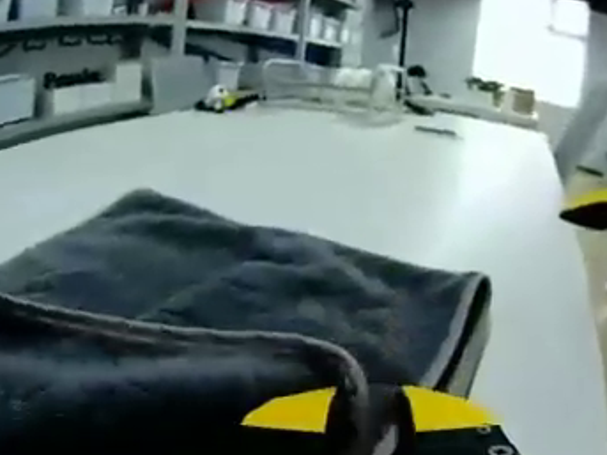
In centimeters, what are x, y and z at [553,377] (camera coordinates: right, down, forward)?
(13.9, 8.9, 16.8)

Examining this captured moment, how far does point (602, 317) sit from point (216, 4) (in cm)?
347.9

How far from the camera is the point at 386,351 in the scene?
187 mm

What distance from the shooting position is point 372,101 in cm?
99.3

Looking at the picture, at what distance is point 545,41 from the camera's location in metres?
4.222

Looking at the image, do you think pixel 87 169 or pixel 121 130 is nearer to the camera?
pixel 87 169

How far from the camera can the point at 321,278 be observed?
0.233 metres

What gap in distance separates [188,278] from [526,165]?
72.6 centimetres

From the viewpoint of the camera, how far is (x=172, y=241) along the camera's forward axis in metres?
0.294

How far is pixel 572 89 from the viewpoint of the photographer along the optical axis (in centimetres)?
419.5

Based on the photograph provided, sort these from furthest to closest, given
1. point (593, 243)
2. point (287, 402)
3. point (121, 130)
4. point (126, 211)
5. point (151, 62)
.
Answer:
point (593, 243)
point (151, 62)
point (121, 130)
point (126, 211)
point (287, 402)

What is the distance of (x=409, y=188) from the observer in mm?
485

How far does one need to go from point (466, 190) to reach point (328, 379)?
451 mm

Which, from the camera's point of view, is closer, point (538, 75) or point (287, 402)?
point (287, 402)

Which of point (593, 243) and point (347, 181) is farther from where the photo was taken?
point (593, 243)

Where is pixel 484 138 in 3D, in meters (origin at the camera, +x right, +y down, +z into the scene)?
(0.521, -0.263, 0.987)

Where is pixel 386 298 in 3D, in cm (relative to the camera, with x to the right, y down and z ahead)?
(5.1, 4.4, 22.6)

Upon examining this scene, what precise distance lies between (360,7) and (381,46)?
76.1cm

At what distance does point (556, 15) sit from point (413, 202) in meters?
5.948

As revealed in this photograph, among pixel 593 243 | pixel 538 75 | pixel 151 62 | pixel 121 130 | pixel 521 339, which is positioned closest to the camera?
pixel 521 339

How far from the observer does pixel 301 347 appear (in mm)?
124

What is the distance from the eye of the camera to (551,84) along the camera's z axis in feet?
14.271

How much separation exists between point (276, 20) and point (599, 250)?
3439 millimetres
